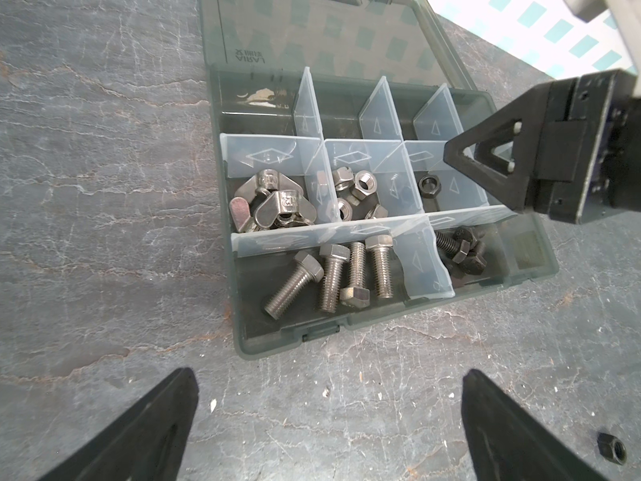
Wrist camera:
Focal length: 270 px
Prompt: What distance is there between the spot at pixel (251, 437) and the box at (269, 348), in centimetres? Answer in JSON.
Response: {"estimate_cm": 7.1}

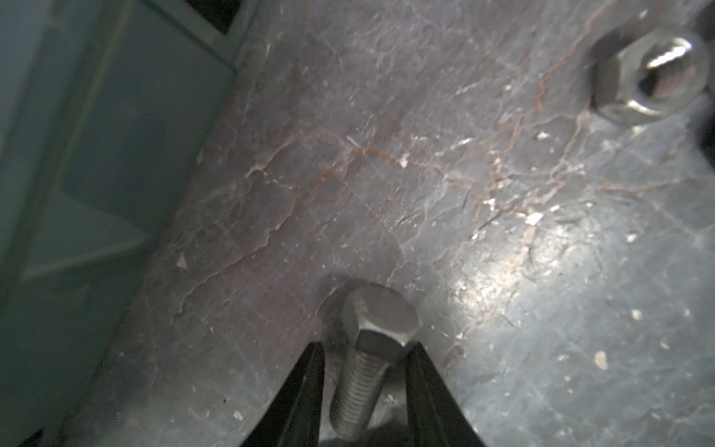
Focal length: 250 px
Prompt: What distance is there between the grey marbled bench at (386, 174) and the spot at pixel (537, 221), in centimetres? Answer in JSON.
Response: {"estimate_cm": 5.4}

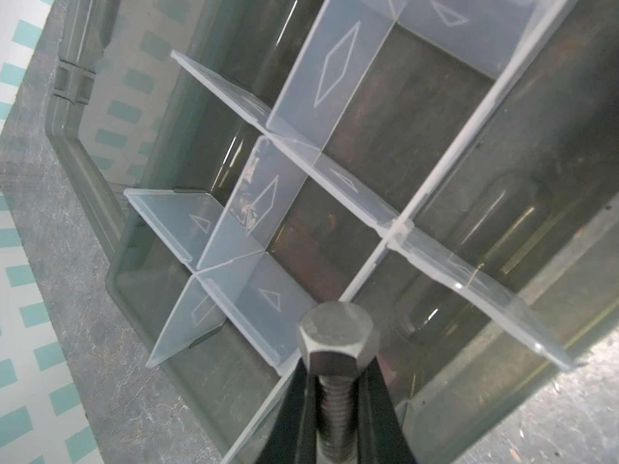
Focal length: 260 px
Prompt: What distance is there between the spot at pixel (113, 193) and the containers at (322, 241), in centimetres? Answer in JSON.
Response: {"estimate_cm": 19.3}

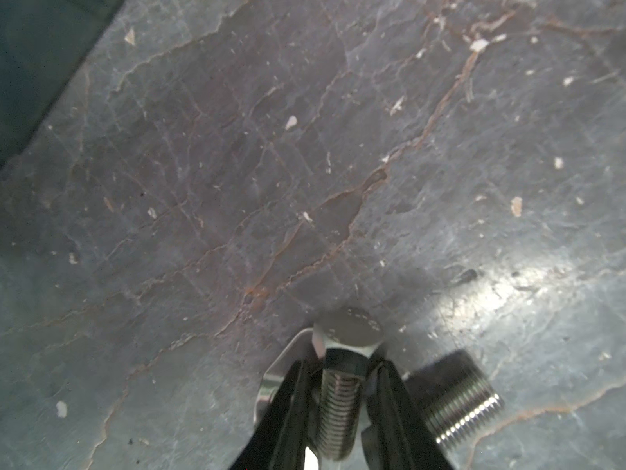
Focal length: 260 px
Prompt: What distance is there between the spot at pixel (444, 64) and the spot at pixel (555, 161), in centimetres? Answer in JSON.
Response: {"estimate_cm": 5.0}

